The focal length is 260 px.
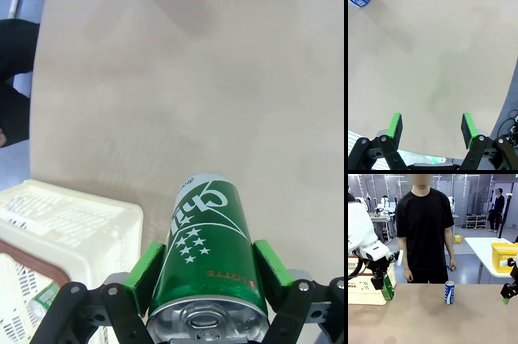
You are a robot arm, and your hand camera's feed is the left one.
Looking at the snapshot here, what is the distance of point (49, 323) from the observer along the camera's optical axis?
0.076m

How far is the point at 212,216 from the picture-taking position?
129mm

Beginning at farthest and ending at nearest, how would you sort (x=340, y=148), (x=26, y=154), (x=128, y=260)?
(x=26, y=154) > (x=128, y=260) > (x=340, y=148)

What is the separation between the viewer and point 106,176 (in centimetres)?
40.9

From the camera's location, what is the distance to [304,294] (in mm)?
83

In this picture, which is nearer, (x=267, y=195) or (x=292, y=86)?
(x=292, y=86)

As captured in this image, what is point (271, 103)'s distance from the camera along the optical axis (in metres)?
0.321

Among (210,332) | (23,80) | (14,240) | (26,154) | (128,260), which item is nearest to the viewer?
(210,332)

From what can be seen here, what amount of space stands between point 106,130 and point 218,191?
282 mm

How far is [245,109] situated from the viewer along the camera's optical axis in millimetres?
333

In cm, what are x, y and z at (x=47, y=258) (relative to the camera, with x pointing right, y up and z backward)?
(-12.3, -8.4, -22.6)

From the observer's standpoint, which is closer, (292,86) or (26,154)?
(292,86)

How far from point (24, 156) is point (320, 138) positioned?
1.719 metres

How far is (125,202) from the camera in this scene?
408mm

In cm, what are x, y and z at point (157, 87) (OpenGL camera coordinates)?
(-2.2, 12.0, -35.7)

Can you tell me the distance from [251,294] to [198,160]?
287mm

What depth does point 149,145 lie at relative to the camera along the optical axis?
1.243ft

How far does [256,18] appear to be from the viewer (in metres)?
0.299

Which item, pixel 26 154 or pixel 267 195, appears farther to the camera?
pixel 26 154

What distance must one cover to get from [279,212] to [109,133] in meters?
0.280

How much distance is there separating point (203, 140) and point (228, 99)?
0.066m

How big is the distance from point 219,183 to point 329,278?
0.337 m

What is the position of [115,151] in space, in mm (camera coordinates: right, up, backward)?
(-88, 33, -396)
